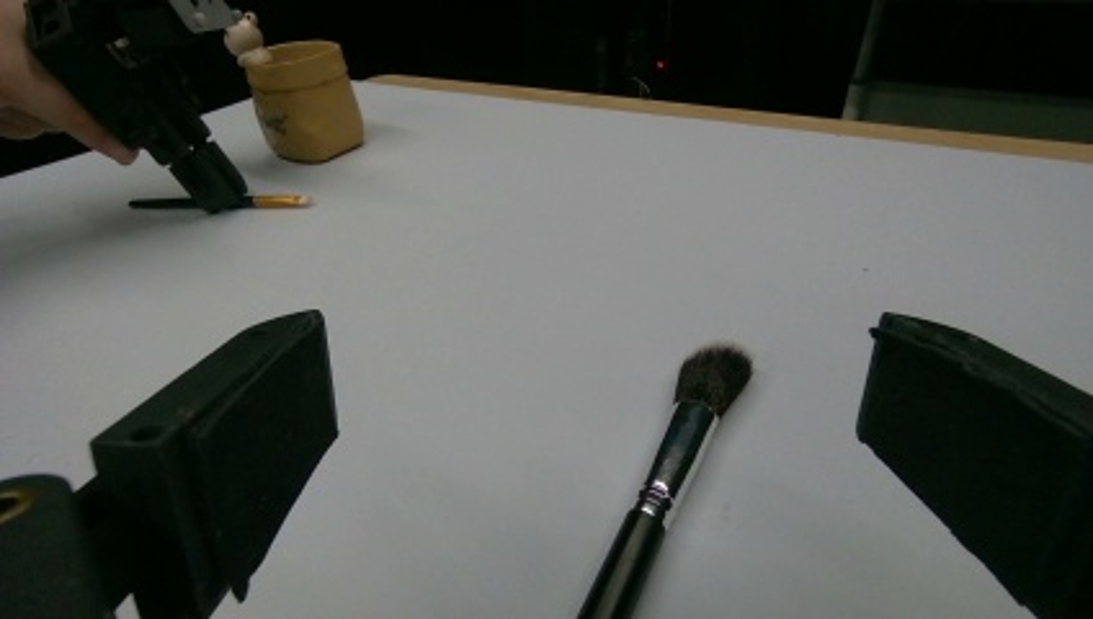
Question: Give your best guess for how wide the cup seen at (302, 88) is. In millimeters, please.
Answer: 73 mm

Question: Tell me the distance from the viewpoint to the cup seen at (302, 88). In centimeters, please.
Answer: 41.8 cm

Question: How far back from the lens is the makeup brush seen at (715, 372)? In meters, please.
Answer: 0.195 m

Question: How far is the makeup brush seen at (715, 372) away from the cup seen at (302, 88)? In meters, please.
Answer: 0.378 m

